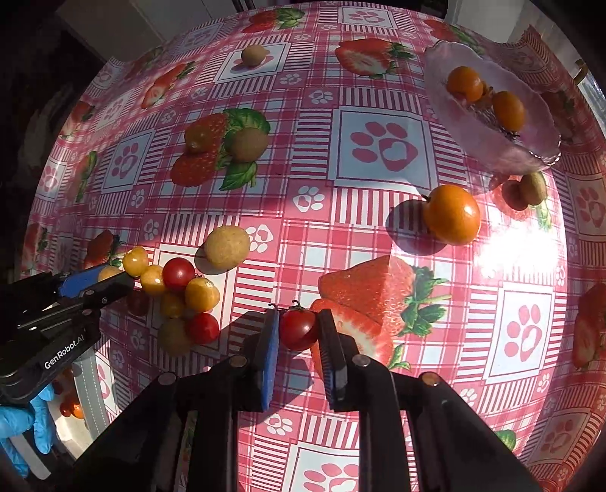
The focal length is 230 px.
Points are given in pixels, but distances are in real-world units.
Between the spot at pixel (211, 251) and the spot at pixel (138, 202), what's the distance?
Approx. 11.8 cm.
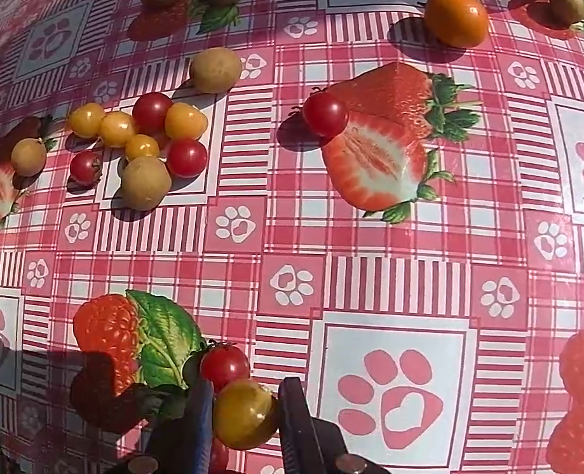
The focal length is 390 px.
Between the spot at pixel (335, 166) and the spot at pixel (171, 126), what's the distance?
Approx. 8.4 cm.
